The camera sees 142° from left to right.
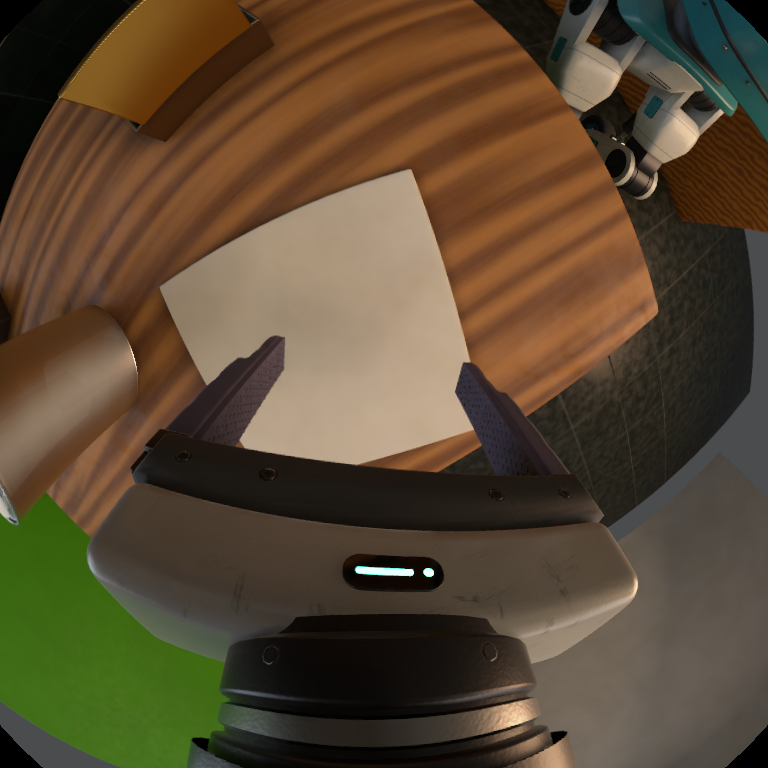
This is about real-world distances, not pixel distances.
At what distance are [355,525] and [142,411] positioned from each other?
1.153 feet

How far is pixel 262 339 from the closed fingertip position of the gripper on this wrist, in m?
0.11

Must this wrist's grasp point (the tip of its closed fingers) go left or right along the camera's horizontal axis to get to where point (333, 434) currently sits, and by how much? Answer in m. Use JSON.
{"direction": "left", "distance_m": 0.041}

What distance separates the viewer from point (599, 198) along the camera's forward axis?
0.20m

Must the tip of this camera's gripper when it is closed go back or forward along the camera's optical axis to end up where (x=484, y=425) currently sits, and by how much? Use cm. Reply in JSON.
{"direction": "back", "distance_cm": 4.8}

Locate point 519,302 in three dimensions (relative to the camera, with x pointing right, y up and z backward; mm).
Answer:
(117, 71, -244)

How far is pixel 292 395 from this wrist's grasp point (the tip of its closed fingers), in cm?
10.1

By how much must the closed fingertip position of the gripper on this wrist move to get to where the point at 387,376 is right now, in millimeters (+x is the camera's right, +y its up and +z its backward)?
(10, -6, -58)

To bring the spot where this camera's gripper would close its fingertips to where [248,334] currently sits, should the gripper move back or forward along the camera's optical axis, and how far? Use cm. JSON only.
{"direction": "forward", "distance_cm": 3.8}

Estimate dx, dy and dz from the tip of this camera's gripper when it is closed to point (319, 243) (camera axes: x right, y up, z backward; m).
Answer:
(-0.042, 0.095, -0.009)

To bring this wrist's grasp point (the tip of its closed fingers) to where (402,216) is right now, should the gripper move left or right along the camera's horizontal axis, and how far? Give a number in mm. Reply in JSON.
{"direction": "right", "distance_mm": 21}

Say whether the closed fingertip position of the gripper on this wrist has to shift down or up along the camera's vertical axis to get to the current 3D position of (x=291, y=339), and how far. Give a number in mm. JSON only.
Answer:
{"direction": "up", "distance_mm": 24}

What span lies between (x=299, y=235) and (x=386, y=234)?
0.07m

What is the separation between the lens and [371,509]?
0.214 ft

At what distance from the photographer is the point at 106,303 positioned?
227 mm

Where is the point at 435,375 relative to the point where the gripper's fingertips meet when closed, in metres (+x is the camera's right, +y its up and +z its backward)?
(0.052, -0.005, -0.059)

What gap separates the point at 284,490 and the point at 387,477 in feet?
0.09

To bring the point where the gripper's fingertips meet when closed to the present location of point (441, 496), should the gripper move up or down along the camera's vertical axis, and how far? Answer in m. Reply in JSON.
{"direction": "down", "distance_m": 0.041}

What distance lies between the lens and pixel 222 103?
0.16 metres

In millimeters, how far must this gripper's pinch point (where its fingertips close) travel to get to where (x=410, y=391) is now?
74
